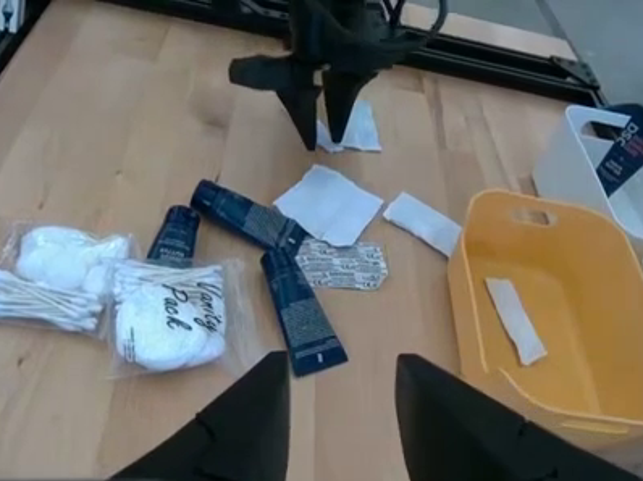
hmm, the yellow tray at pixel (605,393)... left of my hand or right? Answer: right
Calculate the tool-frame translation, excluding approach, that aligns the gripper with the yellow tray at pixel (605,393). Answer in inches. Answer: 9 to the right, then 7 down
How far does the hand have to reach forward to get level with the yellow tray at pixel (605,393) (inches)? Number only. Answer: 11
